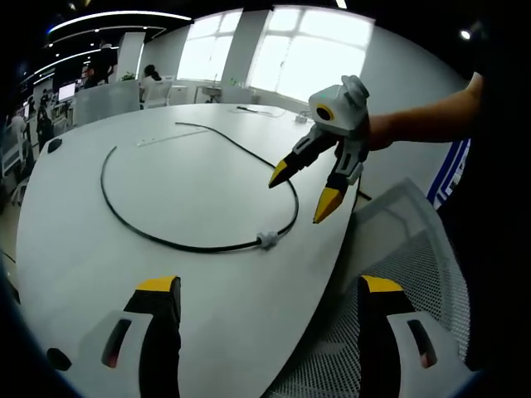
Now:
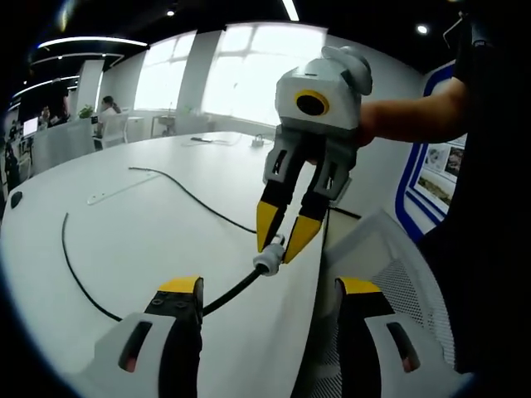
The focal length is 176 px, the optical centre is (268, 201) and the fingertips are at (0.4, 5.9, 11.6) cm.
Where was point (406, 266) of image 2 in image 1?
[431, 238]
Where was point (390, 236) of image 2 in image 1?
[417, 205]
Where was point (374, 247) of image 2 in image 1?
[401, 213]
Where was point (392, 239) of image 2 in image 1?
[419, 208]
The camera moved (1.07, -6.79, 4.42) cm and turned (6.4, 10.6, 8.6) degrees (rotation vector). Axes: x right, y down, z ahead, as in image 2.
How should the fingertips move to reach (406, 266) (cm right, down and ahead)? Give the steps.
Match in image 1: (431, 238)
Lens distortion: too large to triangulate
Depth ≈ 18.8 cm
Right of the camera ≈ 20.5 cm
Down from the camera ≈ 9.6 cm
Offset = (right, down, depth) - fingertips = (20.5, 9.6, 18.8) - (0.4, 5.9, 11.6) = (20.1, 3.7, 7.2) cm
Between the fingers? no
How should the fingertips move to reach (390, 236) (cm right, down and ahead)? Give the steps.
Match in image 1: (417, 205)
Lens distortion: too large to triangulate
Depth ≈ 25.2 cm
Right of the camera ≈ 21.4 cm
Down from the camera ≈ 6.2 cm
Offset = (right, down, depth) - fingertips = (21.4, 6.2, 25.2) - (0.4, 5.9, 11.6) = (21.0, 0.3, 13.6) cm
Between the fingers? no
